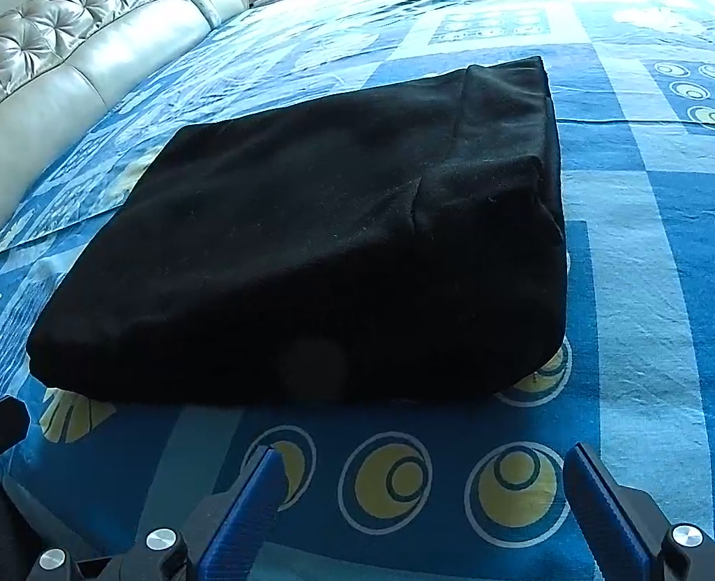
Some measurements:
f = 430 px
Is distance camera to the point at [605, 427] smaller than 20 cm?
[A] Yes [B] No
A
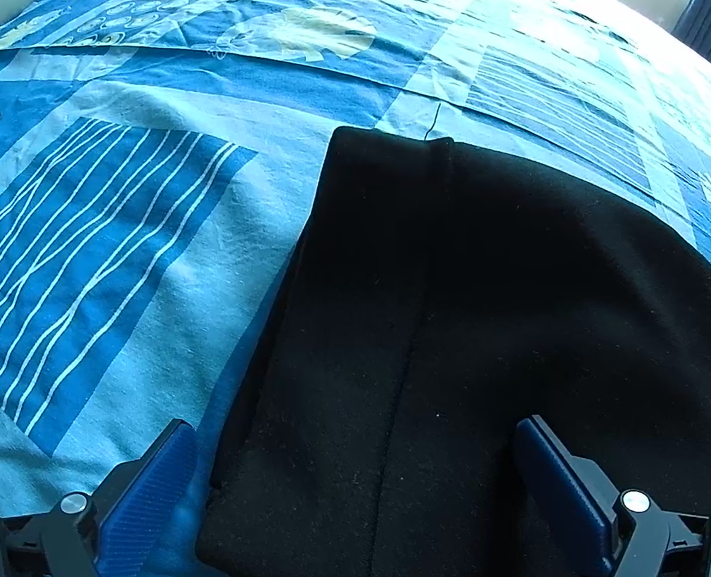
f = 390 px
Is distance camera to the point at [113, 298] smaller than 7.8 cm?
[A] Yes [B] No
B
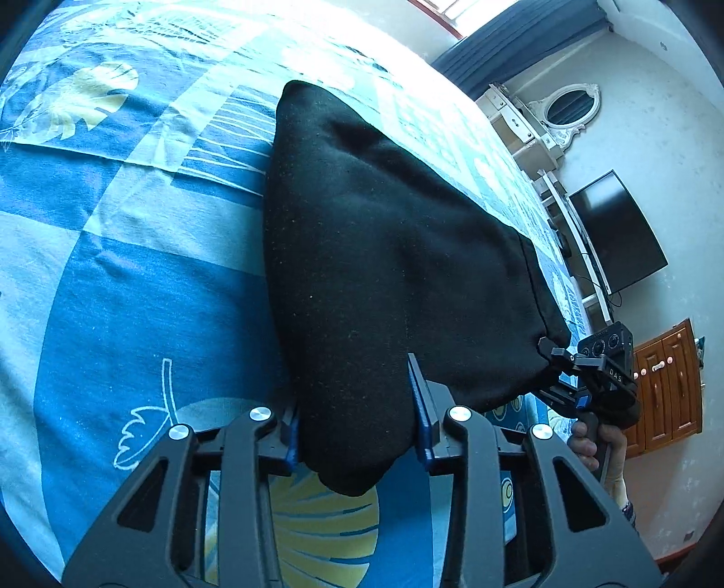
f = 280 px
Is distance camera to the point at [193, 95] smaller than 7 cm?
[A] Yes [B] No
B
